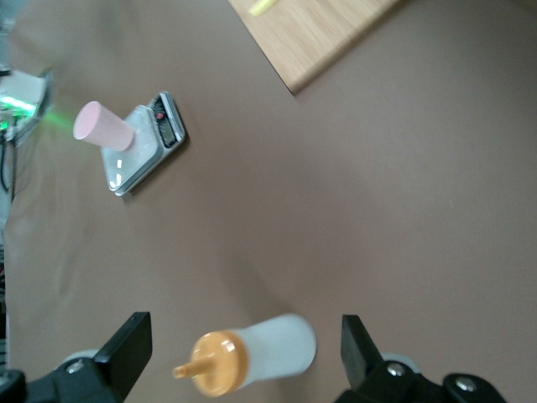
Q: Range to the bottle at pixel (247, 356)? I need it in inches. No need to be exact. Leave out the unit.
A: 12
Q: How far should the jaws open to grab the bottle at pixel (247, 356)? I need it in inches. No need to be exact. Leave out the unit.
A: 2
